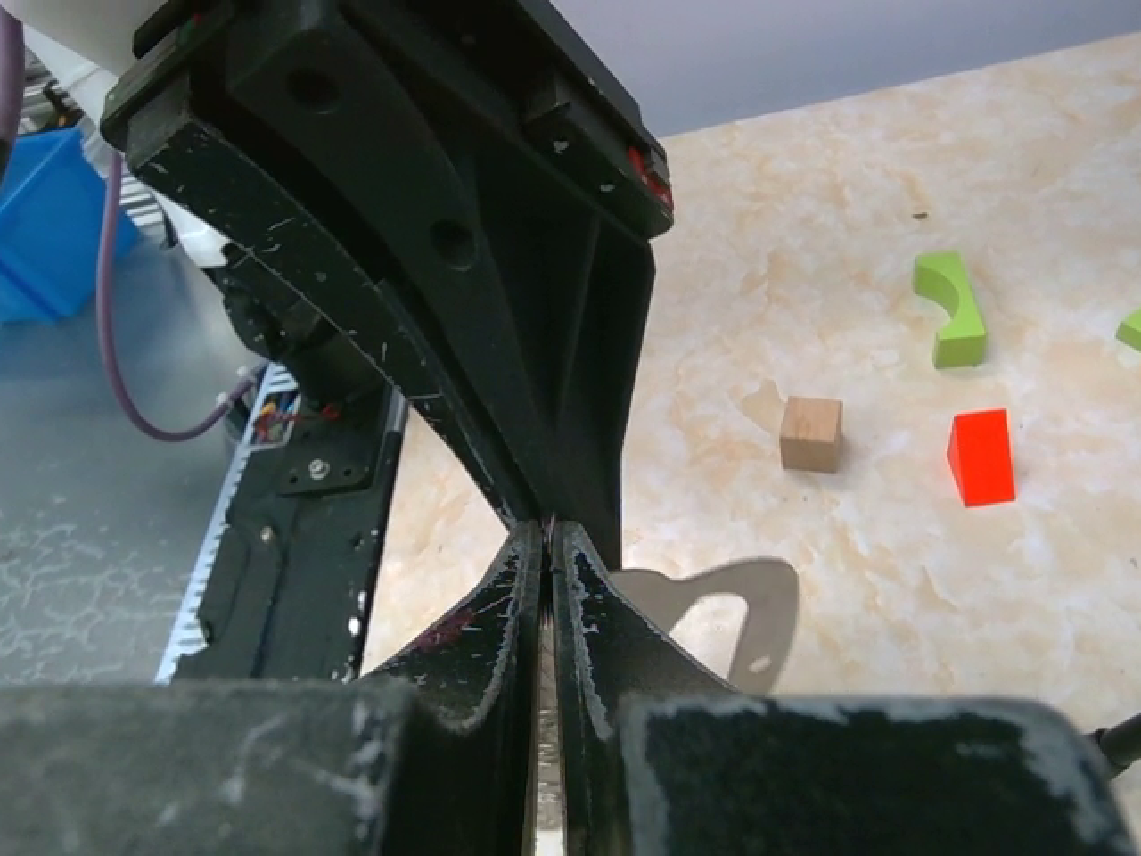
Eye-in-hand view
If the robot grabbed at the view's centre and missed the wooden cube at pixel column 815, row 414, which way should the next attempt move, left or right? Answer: right
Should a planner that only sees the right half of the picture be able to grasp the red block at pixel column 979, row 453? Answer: yes
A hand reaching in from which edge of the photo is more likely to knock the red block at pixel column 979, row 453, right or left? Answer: right
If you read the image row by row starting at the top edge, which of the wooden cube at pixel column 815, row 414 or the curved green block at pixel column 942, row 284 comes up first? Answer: the curved green block
